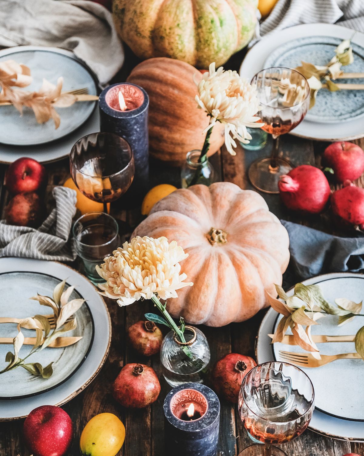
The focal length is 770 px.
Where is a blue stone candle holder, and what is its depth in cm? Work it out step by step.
Pixel: (129, 128)
Endpoints: (119, 83), (143, 196)
Apparent size = √((143 - 119)² + (196 - 83)²) = 116 px
True size ≈ 18.5 cm
Depth = focal length · true size / apparent size = 770 · 18.5 / 116 = 122.8 cm
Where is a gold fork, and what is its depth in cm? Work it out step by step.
Pixel: (312, 360)
Endpoints: (279, 360), (361, 358)
Apparent size = √((361 - 279)² + (360 - 358)²) = 82 px
True size ≈ 11.8 cm
Depth = focal length · true size / apparent size = 770 · 11.8 / 82 = 110.8 cm
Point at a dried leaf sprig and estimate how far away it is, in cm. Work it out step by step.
Pixel: (326, 70)
Endpoints: (309, 106), (353, 36)
Apparent size = √((353 - 309)² + (106 - 36)²) = 83 px
True size ≈ 15.5 cm
Depth = focal length · true size / apparent size = 770 · 15.5 / 83 = 143.8 cm
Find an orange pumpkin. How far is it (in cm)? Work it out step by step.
Pixel: (220, 250)
Endpoints: (192, 187), (251, 316)
Apparent size = √((251 - 192)² + (316 - 187)²) = 142 px
True size ≈ 21.5 cm
Depth = focal length · true size / apparent size = 770 · 21.5 / 142 = 116.6 cm
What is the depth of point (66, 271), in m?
1.200
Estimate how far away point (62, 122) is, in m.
1.396
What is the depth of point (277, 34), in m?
1.536
